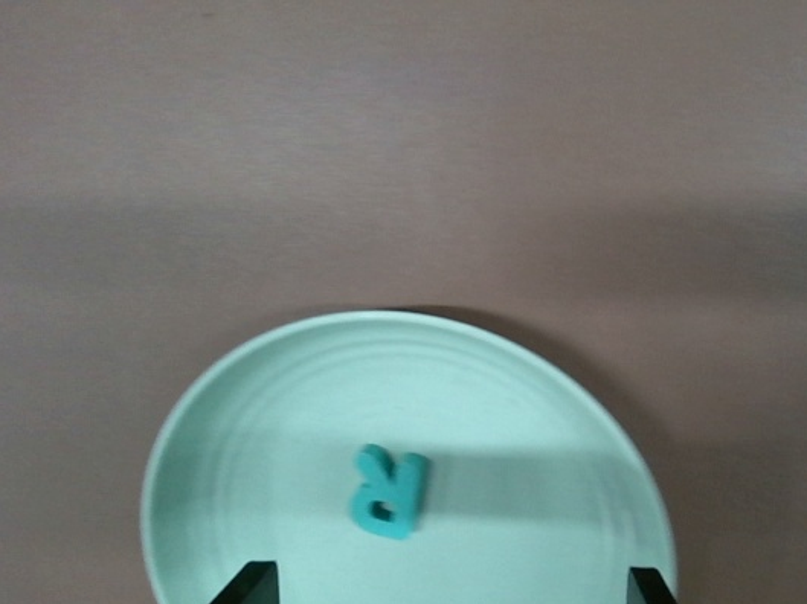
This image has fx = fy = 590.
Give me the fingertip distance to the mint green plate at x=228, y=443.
Something like 11.9cm.
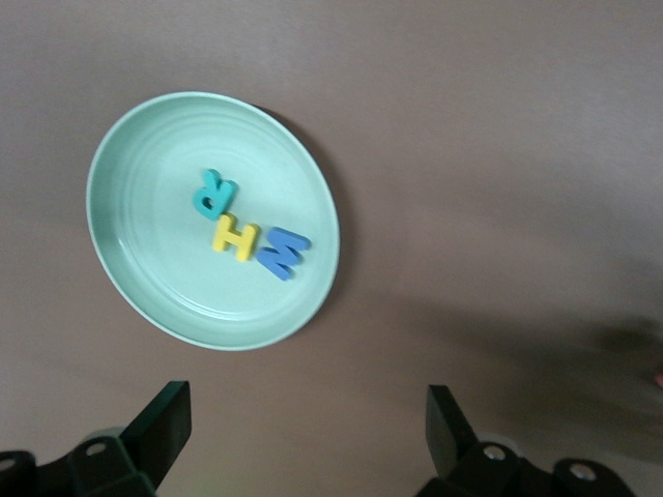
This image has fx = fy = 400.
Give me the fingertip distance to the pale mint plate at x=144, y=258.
Something like 23.7cm.
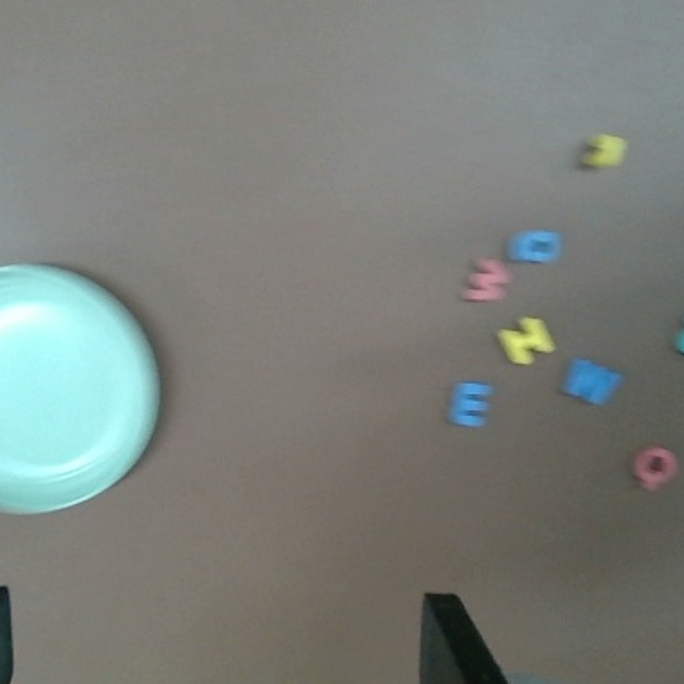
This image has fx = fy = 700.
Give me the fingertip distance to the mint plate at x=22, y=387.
Something like 44.8cm.
